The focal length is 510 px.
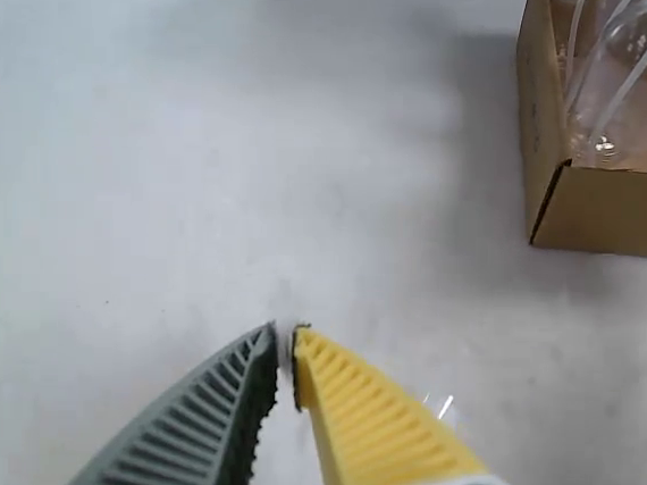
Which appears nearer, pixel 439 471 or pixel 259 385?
pixel 439 471

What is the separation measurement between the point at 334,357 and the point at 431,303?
0.135m

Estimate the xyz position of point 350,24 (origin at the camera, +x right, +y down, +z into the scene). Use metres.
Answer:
(0.020, -0.163, 0.384)

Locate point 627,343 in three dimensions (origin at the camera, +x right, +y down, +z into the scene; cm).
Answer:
(13.4, 4.5, 23.1)

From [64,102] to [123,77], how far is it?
1.76 inches

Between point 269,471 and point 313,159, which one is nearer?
point 269,471

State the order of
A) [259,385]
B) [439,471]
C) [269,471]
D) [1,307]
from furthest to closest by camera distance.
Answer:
[1,307] > [269,471] > [259,385] > [439,471]

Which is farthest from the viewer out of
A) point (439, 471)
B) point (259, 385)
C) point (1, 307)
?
point (1, 307)

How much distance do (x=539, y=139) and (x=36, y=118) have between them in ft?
1.061

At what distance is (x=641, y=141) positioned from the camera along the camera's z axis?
10.29 inches

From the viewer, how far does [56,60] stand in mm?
393

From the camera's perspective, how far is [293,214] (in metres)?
0.286

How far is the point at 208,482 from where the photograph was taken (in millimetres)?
83

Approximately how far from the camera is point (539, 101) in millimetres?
266

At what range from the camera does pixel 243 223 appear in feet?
0.934

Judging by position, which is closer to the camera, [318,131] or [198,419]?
[198,419]

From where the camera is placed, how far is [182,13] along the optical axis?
41.7 cm

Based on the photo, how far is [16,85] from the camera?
1.242 ft

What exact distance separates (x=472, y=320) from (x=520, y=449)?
2.30 inches

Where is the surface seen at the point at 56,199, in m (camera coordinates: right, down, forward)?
(-0.161, -0.026, 0.308)

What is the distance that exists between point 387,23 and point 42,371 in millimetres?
318

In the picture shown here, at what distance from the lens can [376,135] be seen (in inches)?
12.33

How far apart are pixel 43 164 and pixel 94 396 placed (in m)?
0.172
